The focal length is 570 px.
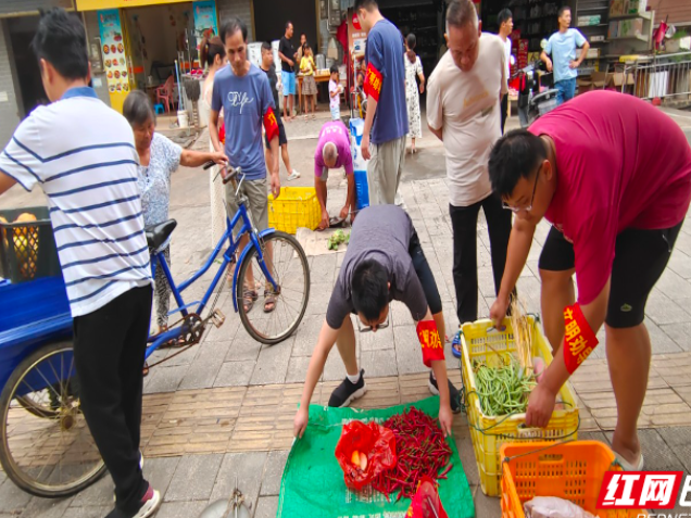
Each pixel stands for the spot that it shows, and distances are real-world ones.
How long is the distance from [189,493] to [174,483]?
120mm

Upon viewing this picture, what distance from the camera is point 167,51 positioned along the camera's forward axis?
55.6 feet

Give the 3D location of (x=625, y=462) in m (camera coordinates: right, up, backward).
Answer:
(1.27, -0.92, -2.62)

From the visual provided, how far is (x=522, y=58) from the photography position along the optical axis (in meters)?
14.1

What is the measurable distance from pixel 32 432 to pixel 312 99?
11.6 metres

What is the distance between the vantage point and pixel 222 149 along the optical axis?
4.92m

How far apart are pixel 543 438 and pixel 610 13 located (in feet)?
47.4

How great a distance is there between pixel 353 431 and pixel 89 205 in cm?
155

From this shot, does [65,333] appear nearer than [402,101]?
Yes

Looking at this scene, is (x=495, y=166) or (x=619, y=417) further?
(x=619, y=417)

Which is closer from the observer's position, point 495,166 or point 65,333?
point 495,166

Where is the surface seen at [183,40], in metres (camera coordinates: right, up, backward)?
(-4.54, 6.10, -16.02)

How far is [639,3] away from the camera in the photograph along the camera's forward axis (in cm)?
1357

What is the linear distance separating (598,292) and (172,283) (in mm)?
2539

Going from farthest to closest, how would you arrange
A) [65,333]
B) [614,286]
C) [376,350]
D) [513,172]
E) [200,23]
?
[200,23]
[376,350]
[65,333]
[614,286]
[513,172]

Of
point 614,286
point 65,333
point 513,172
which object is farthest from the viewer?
point 65,333

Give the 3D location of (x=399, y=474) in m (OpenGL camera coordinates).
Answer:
(0.25, -1.01, -2.72)

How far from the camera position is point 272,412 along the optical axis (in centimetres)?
340

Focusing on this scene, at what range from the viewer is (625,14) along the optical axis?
13866 mm

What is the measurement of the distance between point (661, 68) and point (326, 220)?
11.0 metres

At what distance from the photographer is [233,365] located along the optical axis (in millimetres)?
3978

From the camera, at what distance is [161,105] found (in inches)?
618

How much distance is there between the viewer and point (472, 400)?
2.66 metres
